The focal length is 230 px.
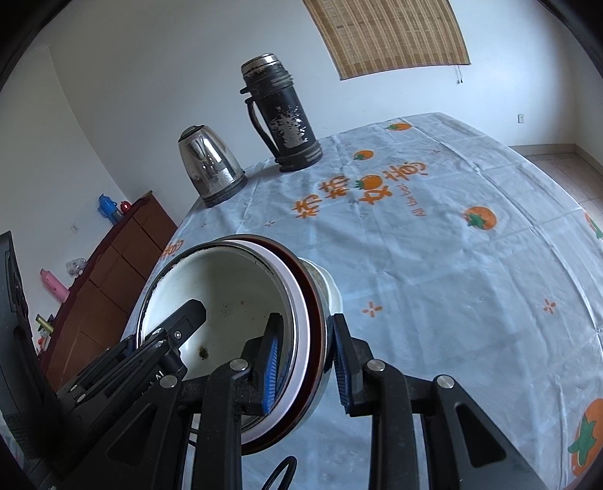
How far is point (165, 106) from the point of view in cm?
156.3

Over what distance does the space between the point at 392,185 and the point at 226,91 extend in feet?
5.84

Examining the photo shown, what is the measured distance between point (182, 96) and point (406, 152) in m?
1.96

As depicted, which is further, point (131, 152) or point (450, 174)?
point (131, 152)

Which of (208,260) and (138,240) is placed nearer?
(208,260)

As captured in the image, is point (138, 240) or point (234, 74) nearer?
point (234, 74)

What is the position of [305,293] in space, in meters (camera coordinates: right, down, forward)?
(0.002, 0.022, 0.107)

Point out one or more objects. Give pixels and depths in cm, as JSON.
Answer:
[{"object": "pale blue tablecloth", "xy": [435, 264], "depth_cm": 25.0}]

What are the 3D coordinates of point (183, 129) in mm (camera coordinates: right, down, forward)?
(-1057, -1060, 1734)

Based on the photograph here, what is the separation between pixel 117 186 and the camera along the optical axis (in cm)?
209.5

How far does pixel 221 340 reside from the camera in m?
0.15

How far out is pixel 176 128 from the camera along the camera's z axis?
5.639 feet

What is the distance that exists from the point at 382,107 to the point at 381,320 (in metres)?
1.87

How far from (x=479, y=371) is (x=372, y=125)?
786mm

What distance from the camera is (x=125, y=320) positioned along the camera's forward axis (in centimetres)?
152.4

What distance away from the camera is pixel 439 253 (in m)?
0.26

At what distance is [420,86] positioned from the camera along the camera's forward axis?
1379 mm

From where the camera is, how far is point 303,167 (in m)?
0.61
